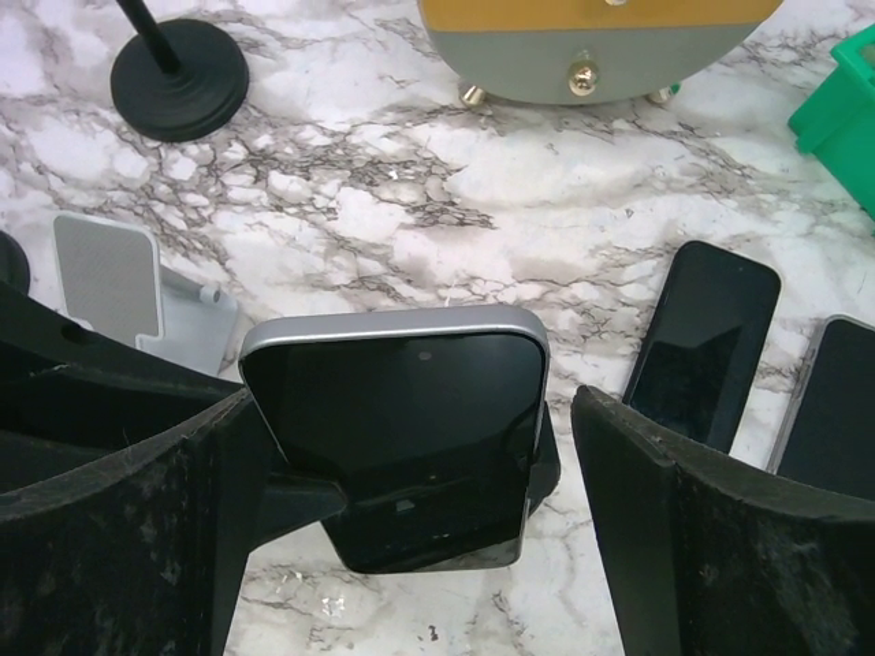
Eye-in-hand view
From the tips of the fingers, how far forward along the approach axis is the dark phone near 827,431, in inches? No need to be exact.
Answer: 4 inches
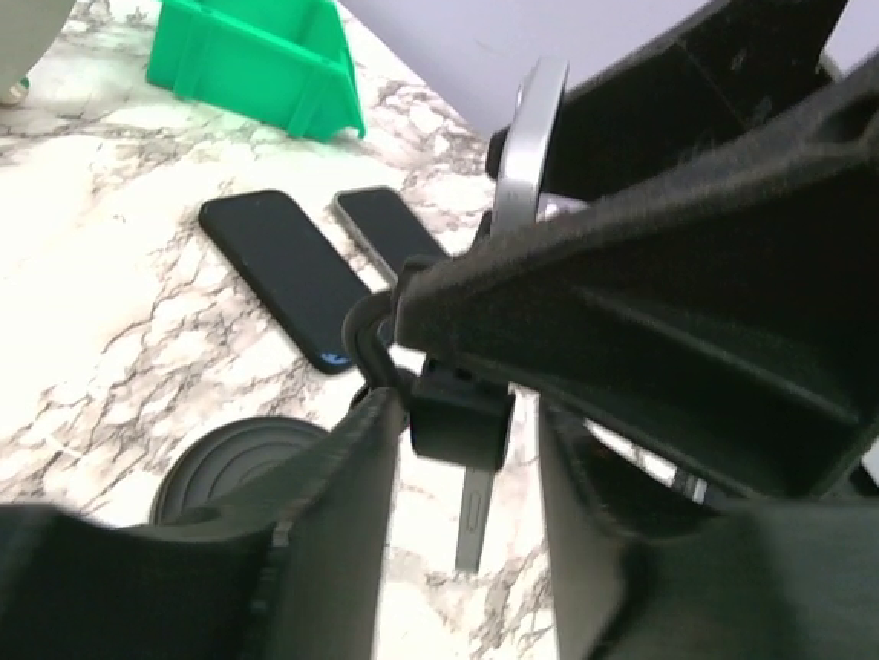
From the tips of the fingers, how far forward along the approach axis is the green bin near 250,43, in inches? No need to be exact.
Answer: 15 inches
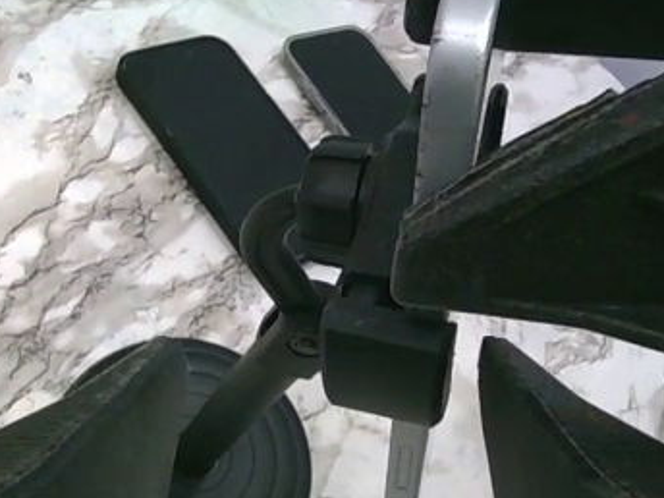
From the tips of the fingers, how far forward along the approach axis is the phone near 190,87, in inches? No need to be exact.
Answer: 10 inches
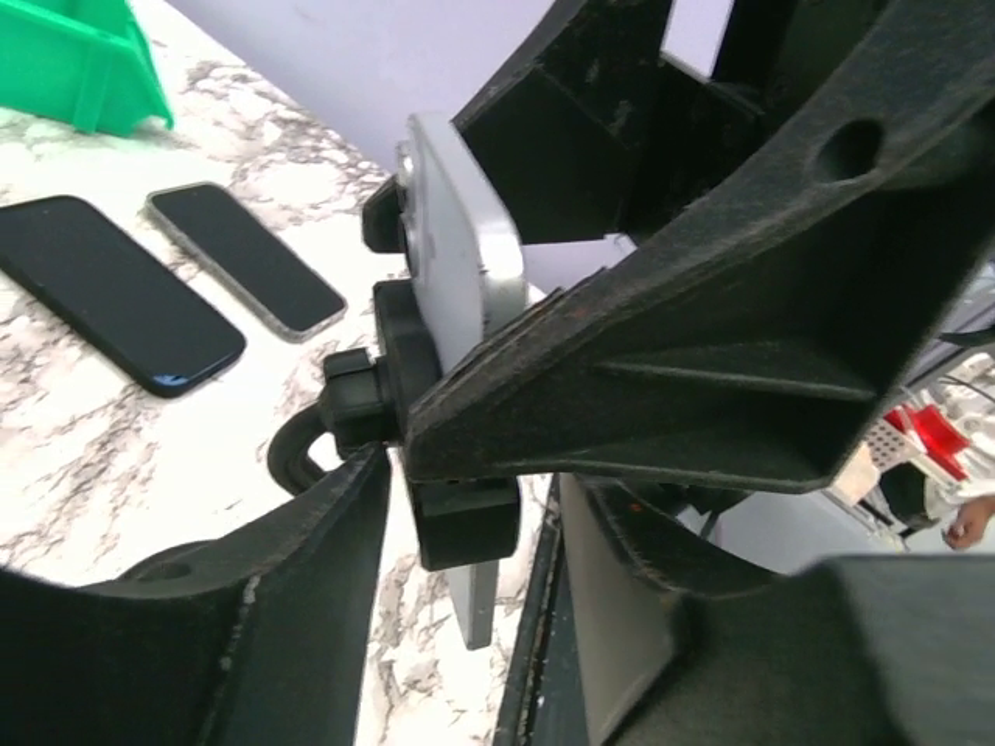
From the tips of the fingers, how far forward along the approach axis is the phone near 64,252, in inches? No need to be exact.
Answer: 8 inches
